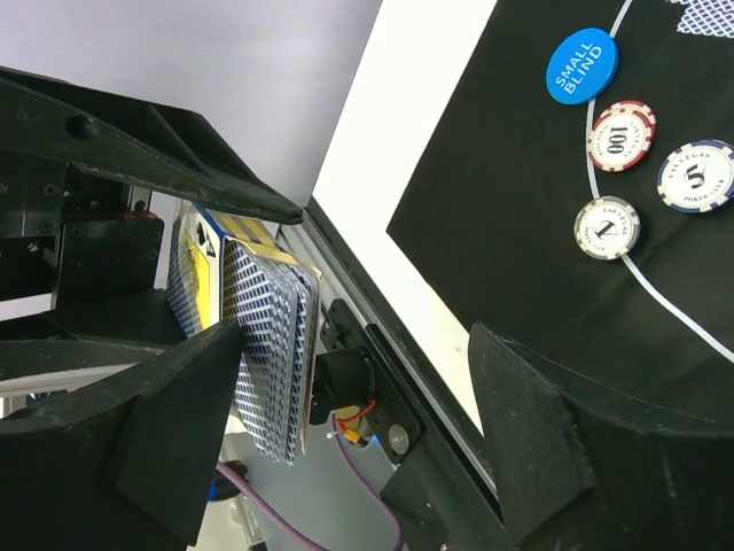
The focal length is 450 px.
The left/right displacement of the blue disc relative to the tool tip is 0.154 m right.
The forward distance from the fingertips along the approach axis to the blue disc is 0.229 m.
